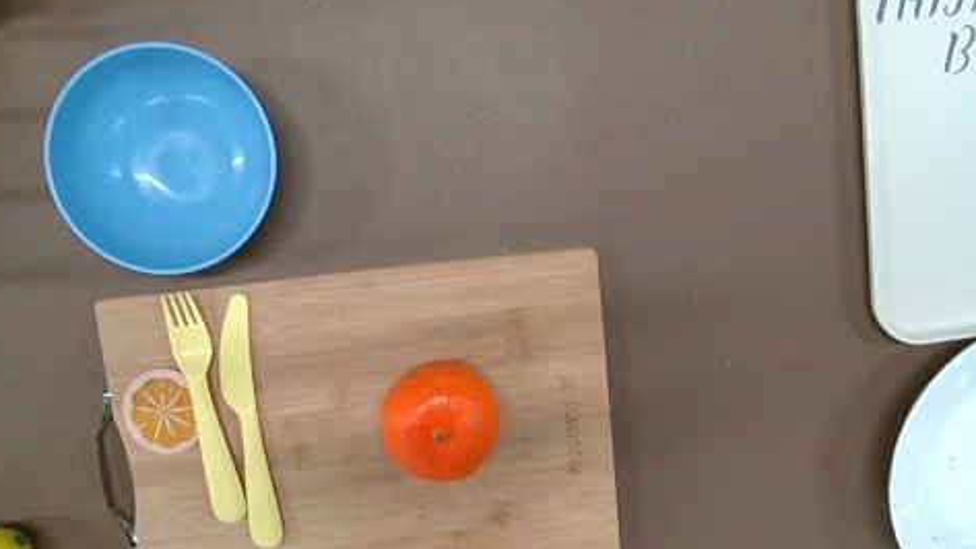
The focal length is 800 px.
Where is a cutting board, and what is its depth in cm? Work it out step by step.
Position in the image: (380, 537)
Opposite edges: (130, 466), (606, 417)
Apparent size = sqrt((606 - 130)**2 + (466 - 417)**2) = 479 px
Actual size ~ 32.1 cm
Depth = focal length * actual size / apparent size = 800 * 32.1 / 479 = 53.6 cm
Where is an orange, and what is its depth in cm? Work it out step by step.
Position in the image: (440, 417)
Opposite edges: (441, 360), (441, 479)
Apparent size = 479 - 360 = 119 px
Actual size ~ 7.4 cm
Depth = focal length * actual size / apparent size = 800 * 7.4 / 119 = 49.7 cm
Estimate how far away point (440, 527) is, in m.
0.55
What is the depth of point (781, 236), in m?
0.54
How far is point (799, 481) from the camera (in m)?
0.57
